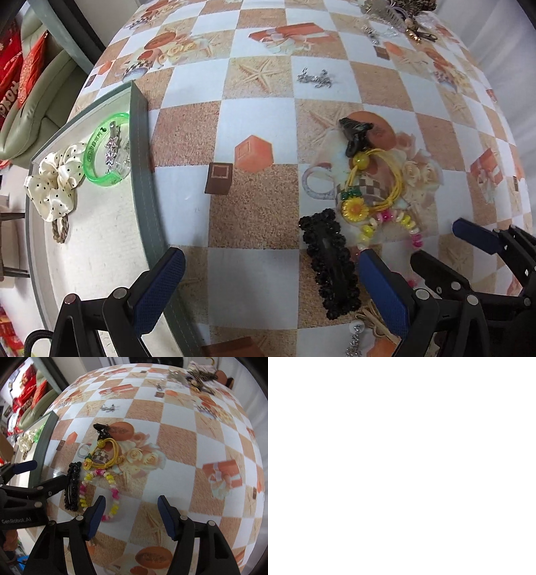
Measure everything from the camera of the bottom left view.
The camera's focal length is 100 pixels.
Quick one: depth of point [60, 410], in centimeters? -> 23.5 cm
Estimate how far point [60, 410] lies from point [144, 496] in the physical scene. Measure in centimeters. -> 35.8 cm
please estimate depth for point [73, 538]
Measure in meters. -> 0.048 m
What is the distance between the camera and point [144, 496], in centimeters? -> 13.1 cm
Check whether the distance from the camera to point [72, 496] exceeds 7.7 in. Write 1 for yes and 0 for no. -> 0
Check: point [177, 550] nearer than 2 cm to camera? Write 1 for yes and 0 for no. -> 0
